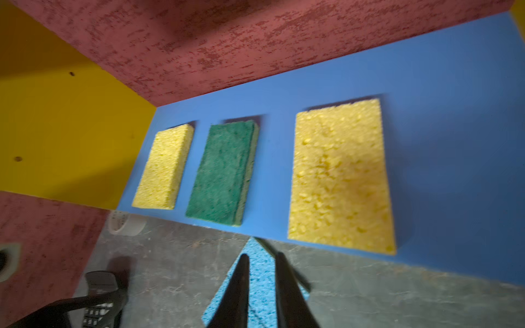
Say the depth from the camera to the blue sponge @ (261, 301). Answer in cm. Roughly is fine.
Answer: Approx. 28 cm.
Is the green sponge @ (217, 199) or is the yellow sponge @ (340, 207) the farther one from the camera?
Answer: The green sponge.
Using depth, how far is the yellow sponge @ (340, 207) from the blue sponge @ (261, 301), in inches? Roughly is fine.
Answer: Approx. 9 in.
